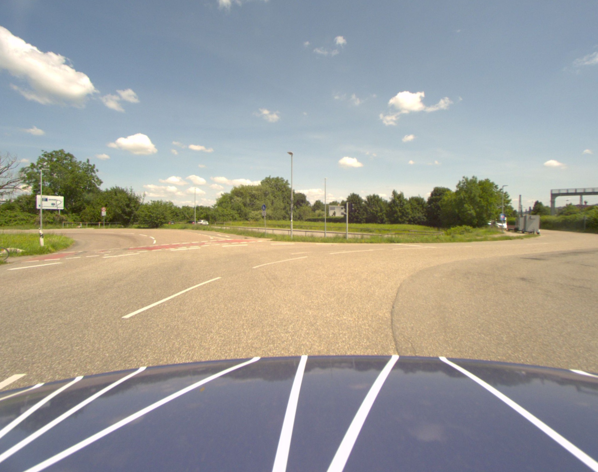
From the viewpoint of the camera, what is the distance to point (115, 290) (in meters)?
6.81

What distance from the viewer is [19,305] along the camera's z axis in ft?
19.2

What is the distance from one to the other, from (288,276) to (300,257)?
385 centimetres

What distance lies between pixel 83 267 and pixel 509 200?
6607 cm

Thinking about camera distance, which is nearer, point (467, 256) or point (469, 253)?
point (467, 256)

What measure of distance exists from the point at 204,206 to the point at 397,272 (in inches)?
2912

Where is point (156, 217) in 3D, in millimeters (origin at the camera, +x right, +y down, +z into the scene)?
(-20833, -2865, 39798)

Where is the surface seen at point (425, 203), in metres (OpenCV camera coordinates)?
(35.75, -9.28, 74.79)

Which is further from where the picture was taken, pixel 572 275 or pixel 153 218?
pixel 153 218

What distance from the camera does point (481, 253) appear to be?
1321 cm

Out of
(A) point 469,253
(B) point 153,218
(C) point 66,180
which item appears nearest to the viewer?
(A) point 469,253

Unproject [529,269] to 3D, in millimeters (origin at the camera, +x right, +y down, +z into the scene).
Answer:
(7489, 1089, 8634)

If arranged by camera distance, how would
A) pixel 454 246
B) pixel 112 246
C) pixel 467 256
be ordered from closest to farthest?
pixel 467 256
pixel 454 246
pixel 112 246

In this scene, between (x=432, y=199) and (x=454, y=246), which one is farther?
(x=432, y=199)

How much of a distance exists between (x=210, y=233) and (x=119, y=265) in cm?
1933

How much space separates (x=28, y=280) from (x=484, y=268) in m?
14.2

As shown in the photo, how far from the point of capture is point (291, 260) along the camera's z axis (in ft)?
35.3

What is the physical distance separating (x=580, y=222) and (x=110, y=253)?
6608 cm

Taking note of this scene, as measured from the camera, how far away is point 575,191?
6133 centimetres

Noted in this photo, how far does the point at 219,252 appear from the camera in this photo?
46.6 ft

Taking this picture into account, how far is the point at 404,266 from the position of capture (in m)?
8.94

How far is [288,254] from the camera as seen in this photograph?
12788 millimetres

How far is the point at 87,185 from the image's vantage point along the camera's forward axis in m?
58.1
